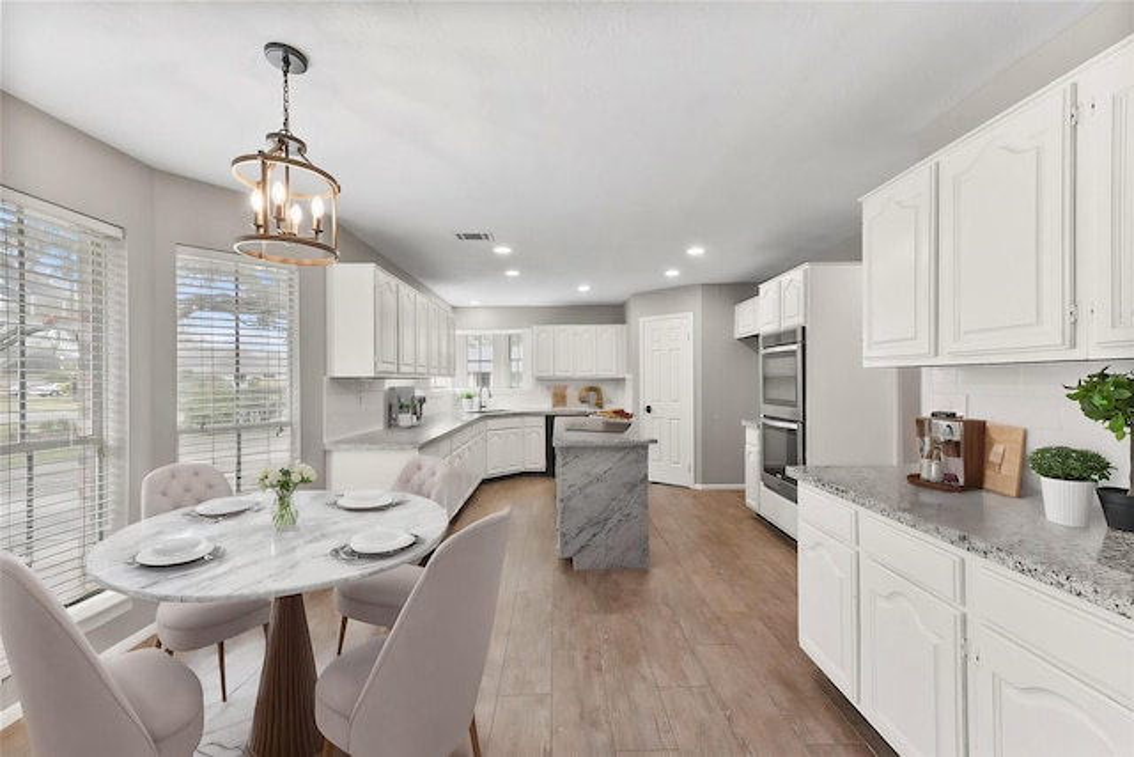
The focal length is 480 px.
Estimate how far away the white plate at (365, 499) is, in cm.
213.5
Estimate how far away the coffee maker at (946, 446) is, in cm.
185.7
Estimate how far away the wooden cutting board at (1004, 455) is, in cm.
178.7
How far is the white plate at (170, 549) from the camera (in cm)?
151.4
